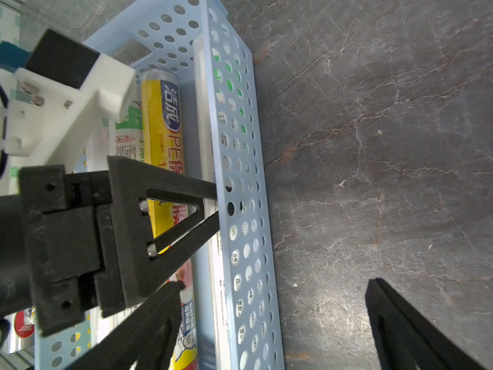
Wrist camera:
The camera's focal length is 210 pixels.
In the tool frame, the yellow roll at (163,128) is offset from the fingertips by 11.8 cm left, 3.5 cm up and 15.7 cm forward.
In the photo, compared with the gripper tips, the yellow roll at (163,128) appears higher.
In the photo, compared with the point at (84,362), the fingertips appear higher.
